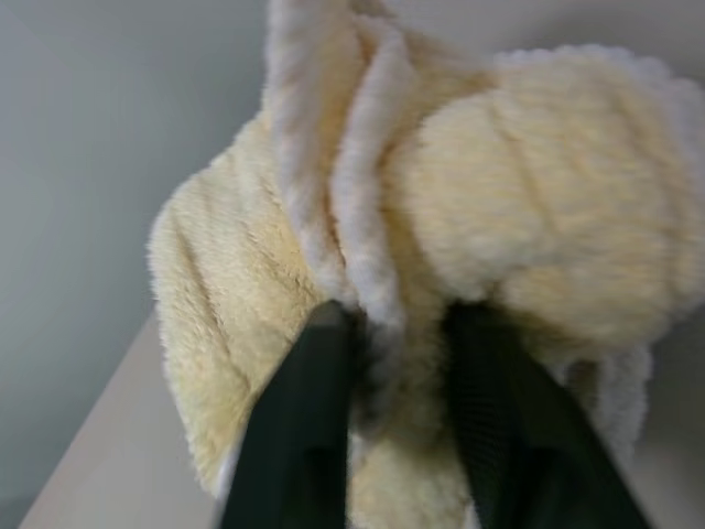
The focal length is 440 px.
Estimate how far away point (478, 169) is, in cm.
7.0
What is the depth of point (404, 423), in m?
0.085
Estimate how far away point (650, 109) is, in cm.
6.8
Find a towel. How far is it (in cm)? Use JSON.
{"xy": [529, 211], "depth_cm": 6.7}
